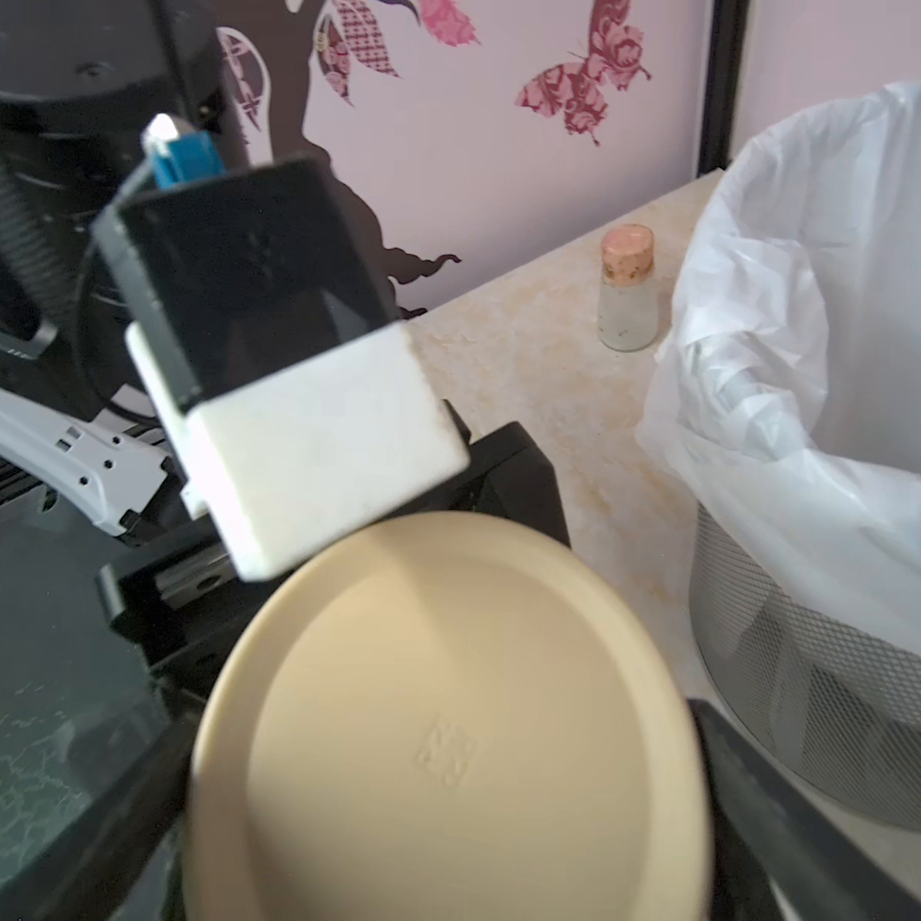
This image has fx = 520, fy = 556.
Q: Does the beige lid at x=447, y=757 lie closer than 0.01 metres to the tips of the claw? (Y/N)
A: N
